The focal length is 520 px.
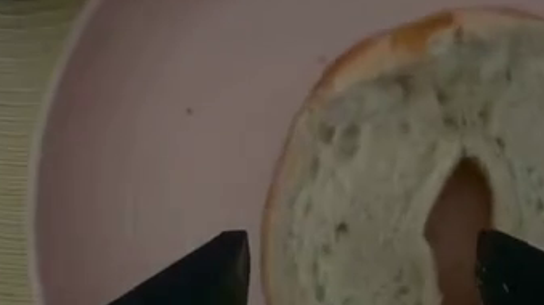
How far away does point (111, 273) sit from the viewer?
6.46 inches

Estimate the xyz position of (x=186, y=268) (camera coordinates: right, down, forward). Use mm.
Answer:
(-14, 19, 85)

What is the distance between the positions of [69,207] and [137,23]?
0.205 ft

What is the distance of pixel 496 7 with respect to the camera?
0.142 m

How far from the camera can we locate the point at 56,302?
167mm

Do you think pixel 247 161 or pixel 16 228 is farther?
pixel 16 228

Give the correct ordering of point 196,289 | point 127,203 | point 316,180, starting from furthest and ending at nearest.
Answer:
point 127,203
point 316,180
point 196,289

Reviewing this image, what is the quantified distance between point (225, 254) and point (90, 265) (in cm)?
9.0

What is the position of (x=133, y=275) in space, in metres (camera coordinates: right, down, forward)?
(-0.042, 0.038, 0.162)

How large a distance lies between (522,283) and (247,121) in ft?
0.310

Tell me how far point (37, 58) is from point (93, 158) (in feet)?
0.135

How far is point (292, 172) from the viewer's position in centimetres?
14.3

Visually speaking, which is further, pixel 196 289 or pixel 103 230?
pixel 103 230

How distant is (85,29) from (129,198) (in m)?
0.056

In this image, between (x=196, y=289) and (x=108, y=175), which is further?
(x=108, y=175)

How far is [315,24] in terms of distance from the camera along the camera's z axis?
15.5 cm

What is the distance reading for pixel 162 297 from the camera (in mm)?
75

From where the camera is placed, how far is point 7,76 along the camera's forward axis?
7.28 inches

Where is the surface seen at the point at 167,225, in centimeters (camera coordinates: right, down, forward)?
(-3.1, 2.2, 16.1)

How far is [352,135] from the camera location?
5.53 inches

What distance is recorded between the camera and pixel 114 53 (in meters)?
0.173

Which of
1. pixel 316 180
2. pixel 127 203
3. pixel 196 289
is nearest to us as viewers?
pixel 196 289

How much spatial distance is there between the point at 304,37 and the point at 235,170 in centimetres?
4.5
